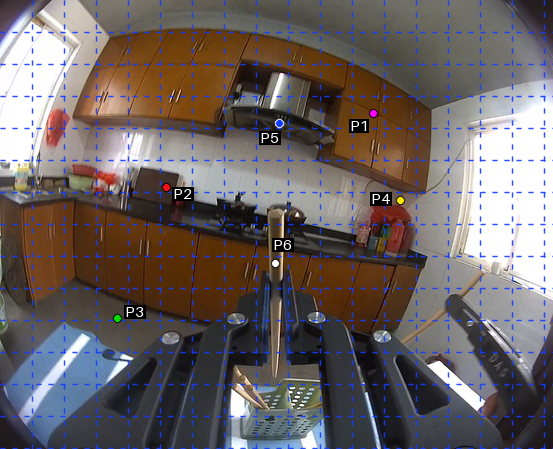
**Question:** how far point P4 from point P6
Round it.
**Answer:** 8 ft

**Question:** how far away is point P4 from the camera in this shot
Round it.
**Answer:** 7 ft

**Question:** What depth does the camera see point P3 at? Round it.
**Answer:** 4 ft

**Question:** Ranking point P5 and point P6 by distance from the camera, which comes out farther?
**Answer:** point P5

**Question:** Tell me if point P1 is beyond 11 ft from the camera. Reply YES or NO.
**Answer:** NO

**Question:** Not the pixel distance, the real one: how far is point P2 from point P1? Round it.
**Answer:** 6 ft

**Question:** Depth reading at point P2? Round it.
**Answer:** 6 ft

